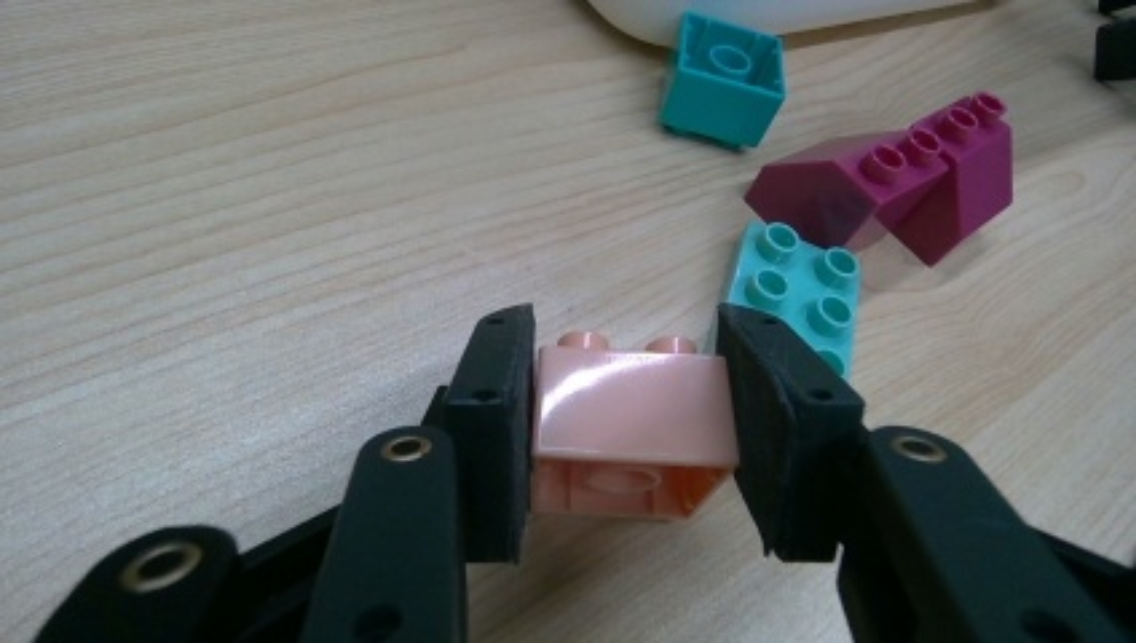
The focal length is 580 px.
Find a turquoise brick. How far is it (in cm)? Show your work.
Position in the image: (797, 285)
Opposite edges: (738, 244), (855, 320)
Span in the image = sqrt((855 - 738)**2 + (320 - 244)**2) = 140 px
True span ~ 3.3 cm
Depth = focal length * true span / span in the image = 580 * 3.3 / 140 = 13.7 cm
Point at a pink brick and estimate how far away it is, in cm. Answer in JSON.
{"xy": [630, 419], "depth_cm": 8.8}
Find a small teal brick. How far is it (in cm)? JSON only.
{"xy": [724, 92], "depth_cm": 16.3}
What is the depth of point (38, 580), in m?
0.093
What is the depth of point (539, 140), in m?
0.168
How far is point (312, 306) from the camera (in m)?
0.127
